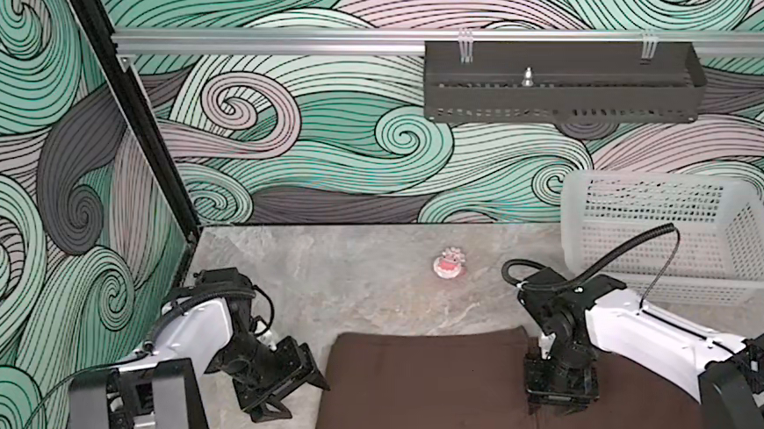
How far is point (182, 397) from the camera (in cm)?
51.5
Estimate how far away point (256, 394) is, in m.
0.846
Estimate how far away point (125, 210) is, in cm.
105.8
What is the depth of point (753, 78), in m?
1.056
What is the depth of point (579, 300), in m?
0.730
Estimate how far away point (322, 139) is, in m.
1.158
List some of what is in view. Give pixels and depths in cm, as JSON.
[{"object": "small pink white cupcake toy", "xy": [450, 264], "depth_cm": 114.8}]
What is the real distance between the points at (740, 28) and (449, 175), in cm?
53.9
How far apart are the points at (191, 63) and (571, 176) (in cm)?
68.0
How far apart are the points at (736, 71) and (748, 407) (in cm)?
70.5
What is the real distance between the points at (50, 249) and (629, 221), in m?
0.967
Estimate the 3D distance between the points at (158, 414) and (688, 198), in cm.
100.0
